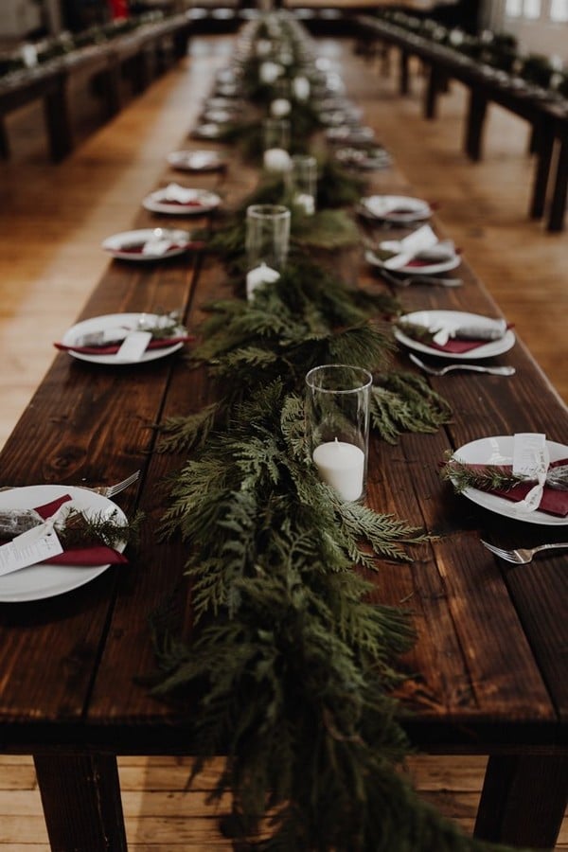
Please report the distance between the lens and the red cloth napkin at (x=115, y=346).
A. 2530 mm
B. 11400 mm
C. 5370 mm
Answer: A
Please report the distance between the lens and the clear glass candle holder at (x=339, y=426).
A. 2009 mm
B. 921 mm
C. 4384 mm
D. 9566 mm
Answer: A
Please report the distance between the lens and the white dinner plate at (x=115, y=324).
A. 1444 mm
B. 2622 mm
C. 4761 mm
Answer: B
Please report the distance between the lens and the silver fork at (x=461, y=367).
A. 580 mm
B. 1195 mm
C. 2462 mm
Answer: C
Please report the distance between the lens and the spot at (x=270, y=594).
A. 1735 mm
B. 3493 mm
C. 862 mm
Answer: A
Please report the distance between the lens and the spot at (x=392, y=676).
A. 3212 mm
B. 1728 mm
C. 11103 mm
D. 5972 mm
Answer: B
